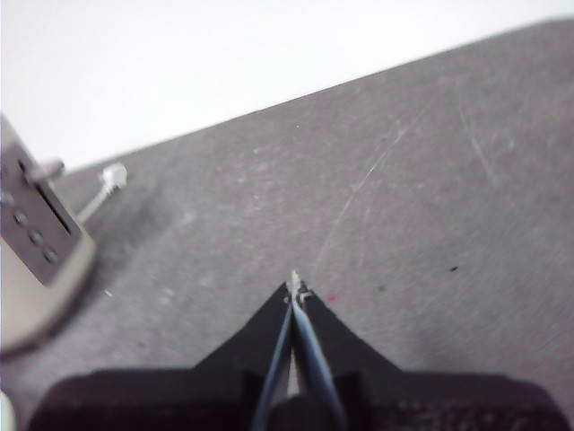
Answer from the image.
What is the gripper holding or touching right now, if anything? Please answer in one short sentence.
The gripper isn't holding anything.

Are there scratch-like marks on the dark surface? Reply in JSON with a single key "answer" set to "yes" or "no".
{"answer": "yes"}

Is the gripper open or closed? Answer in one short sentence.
The gripper is closed, with its fingertips together.

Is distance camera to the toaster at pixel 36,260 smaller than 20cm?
no

